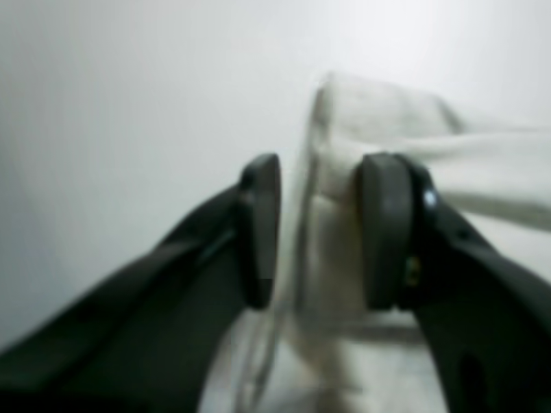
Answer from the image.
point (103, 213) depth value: 15.0 centimeters.
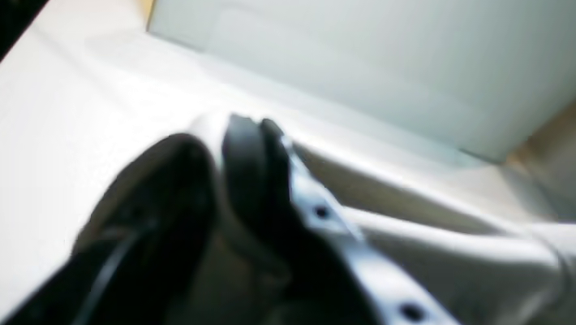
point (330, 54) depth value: 78.4 centimeters.
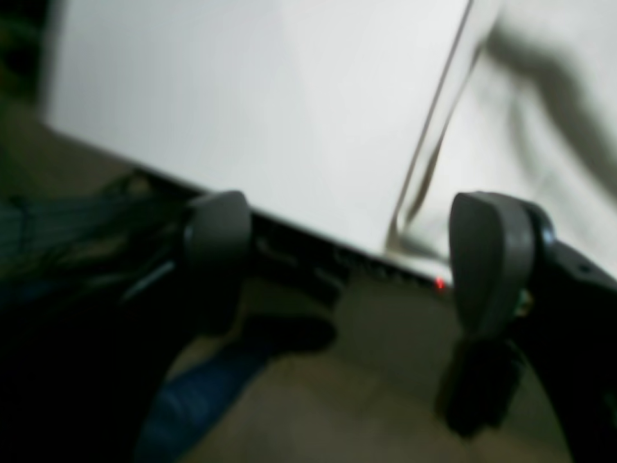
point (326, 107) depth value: 17.0 centimeters.
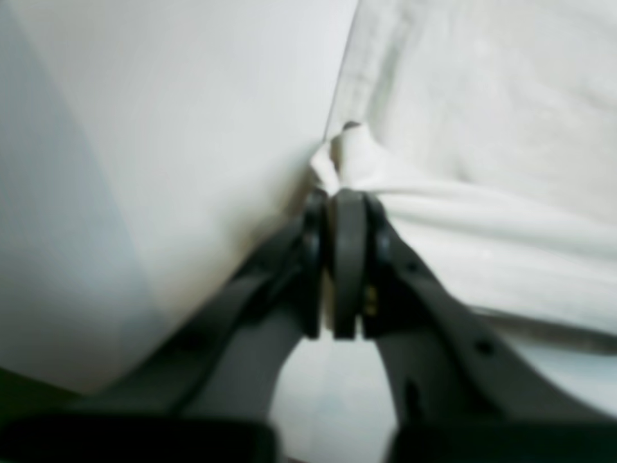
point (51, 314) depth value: 22.0 centimeters.
